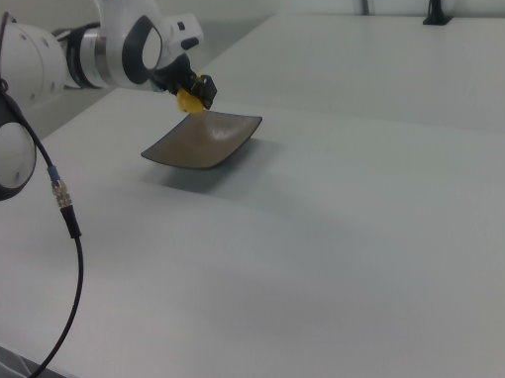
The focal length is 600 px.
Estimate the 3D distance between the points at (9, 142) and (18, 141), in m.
0.011
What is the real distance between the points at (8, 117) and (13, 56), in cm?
10.8
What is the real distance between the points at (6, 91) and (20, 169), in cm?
11.8
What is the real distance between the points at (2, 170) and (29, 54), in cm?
17.7
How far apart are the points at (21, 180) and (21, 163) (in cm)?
2.0
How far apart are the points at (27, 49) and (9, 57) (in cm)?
3.2
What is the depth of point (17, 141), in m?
0.614
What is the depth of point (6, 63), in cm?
68.1
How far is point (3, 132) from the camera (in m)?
0.603
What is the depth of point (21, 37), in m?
0.720
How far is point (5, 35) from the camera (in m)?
0.701
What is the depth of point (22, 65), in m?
0.701
